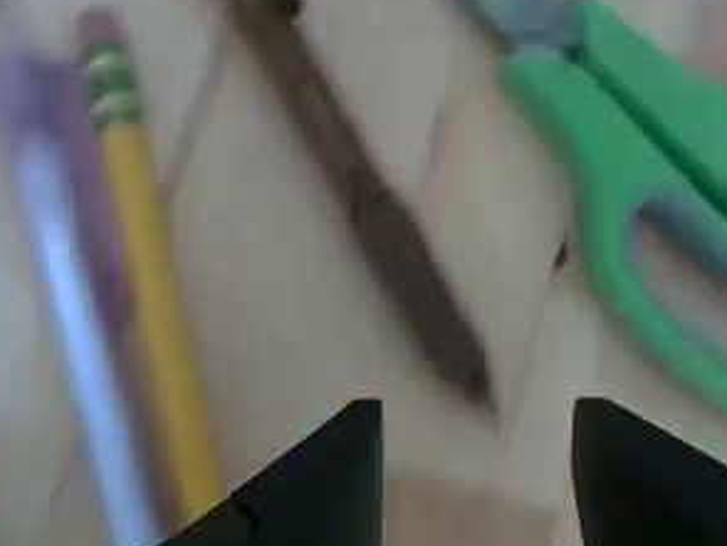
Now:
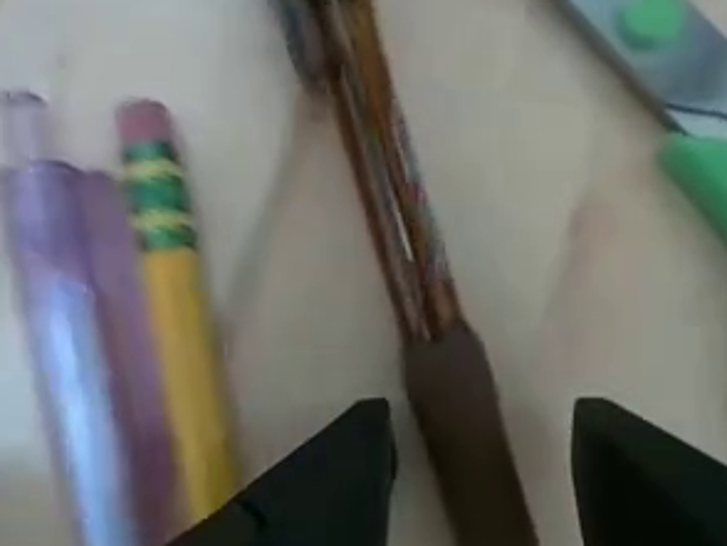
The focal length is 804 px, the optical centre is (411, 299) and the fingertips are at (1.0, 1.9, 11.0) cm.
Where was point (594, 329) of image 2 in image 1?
[448, 205]
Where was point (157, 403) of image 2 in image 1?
[117, 244]
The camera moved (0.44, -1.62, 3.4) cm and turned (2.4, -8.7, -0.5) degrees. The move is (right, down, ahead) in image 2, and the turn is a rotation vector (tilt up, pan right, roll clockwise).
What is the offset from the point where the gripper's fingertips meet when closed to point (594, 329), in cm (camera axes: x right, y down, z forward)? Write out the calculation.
In image 1: (448, 205)
Lens distortion: small
Corrected for the turn = (448, 205) rotated by (-2.4, 8.7, 0.5) degrees = (572, 238)
Disparity in y = 238 - 329 = -91 px
Pixels from centre = 238 - 299 = -61 px
Depth = (focal length · move down - pixels from centre · move ahead) / disparity = (804 · (-1.62) - (-61) · 3.4) / (-91) = (-1302.48 - (-207.4)) / (-91) = -1095.08 / (-91) = 12.0 cm
Right of the camera = (x - centre x) · depth / focal length = (594 - 411) · 12.0 / 804 = 2.7 cm
Down from the camera = (y - centre y) · depth / focal length = (329 - 299) · 12.0 / 804 = 0.4 cm
Offset = (right, down, depth) - fingertips = (2.7, 0.4, 12.0) - (1.0, 1.9, 11.0) = (1.7, -1.5, 1.0) cm
Would closing now pinch that exact spot? maybe
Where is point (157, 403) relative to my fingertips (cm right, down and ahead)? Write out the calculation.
In image 1: (117, 244)
Lens distortion: small
Corrected for the turn = (117, 244) rotated by (-2.4, 8.7, 0.5) degrees = (250, 277)
Disparity in y = 277 - 403 = -126 px
Pixels from centre = 277 - 299 = -22 px
Depth = (focal length · move down - pixels from centre · move ahead) / disparity = (804 · (-1.62) - (-22) · 3.4) / (-126) = (-1302.48 - (-74.8)) / (-126) = -1227.68 / (-126) = 9.7 cm
Right of the camera = (x - centre x) · depth / focal length = (157 - 411) · 9.7 / 804 = -3.1 cm
Down from the camera = (y - centre y) · depth / focal length = (403 - 299) · 9.7 / 804 = 1.3 cm
Offset = (right, down, depth) - fingertips = (-3.1, 1.3, 9.7) - (1.0, 1.9, 11.0) = (-4.1, -0.6, -1.3) cm
Would closing now pinch that exact spot? maybe
